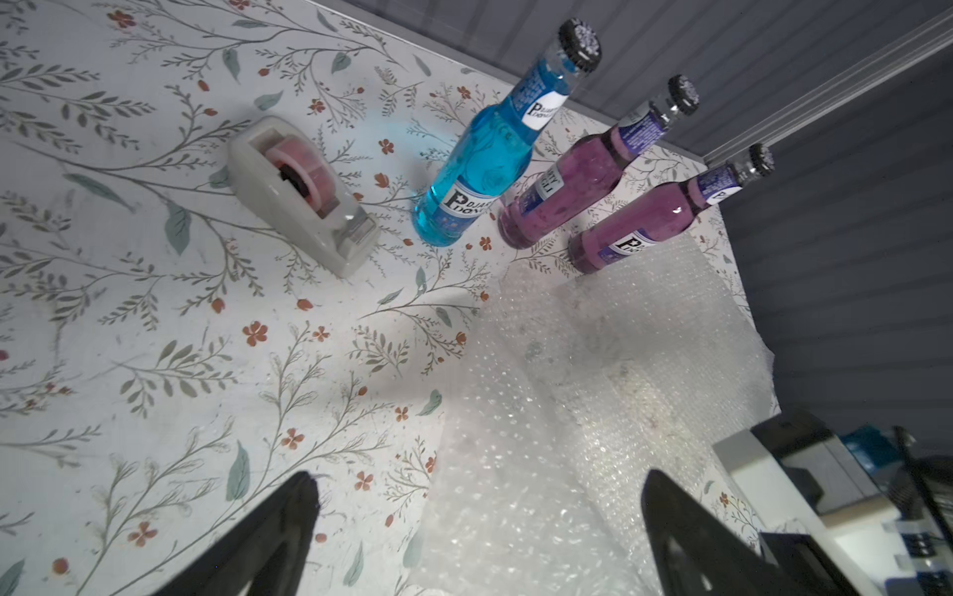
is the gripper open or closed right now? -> It's open, with the two fingers well apart.
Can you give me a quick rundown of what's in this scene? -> A table with a floral-patterned cover holds a light-coloured tape dispenser, one blue bottle and two purple bottles. A sheet of bubble wrap lies next to the bottles. Dark gripper fingers show at the bottom edge, and there's some white and black equipment at the lower right.
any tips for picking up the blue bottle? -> Grip gently, it could be breakable.
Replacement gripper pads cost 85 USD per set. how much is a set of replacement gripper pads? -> 85 USD
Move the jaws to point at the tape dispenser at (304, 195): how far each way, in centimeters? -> Left by 13.2 cm, up by 3.8 cm.
